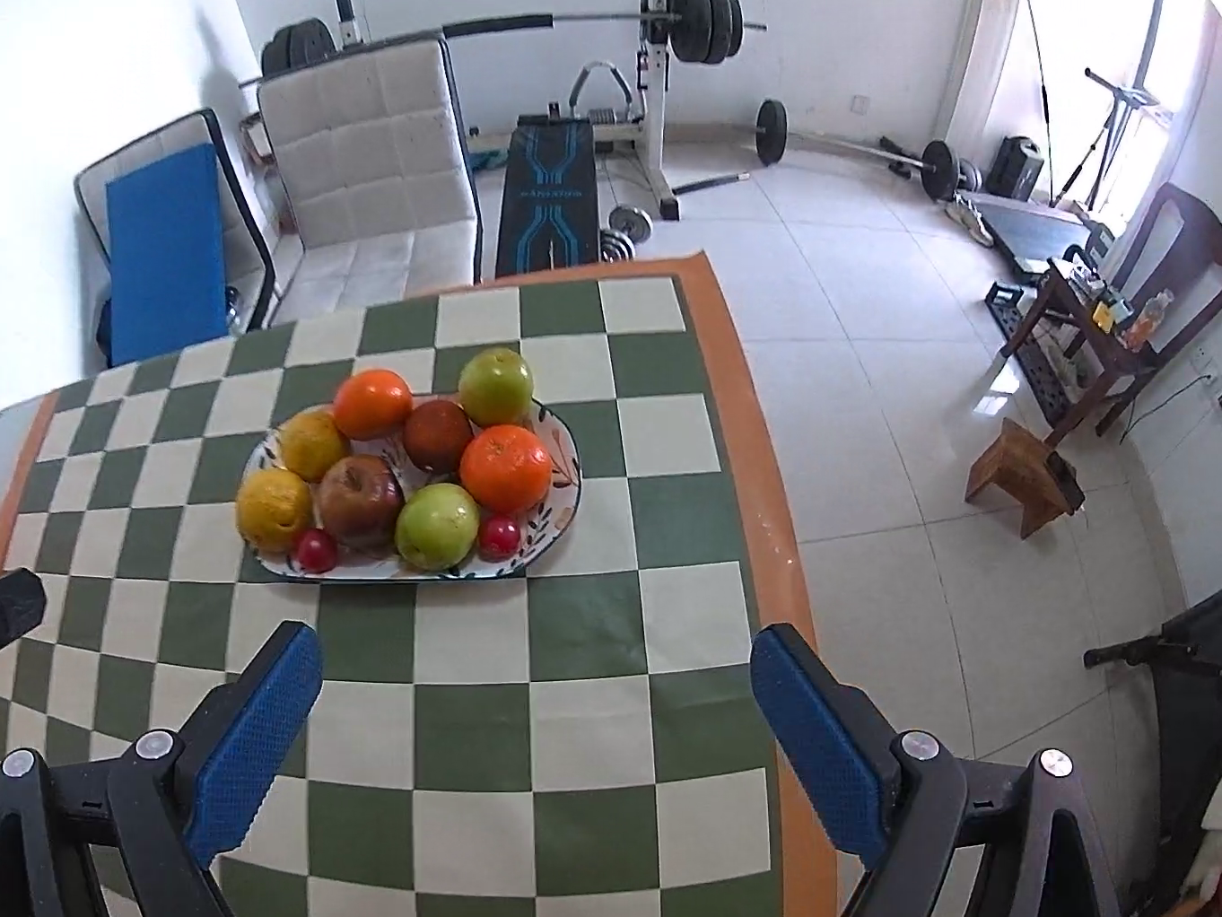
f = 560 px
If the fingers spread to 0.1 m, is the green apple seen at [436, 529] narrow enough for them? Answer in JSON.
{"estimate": true}

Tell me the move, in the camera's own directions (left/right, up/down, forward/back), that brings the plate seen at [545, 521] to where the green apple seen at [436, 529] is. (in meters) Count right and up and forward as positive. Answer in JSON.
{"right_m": -0.069, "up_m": -0.002, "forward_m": -0.040}

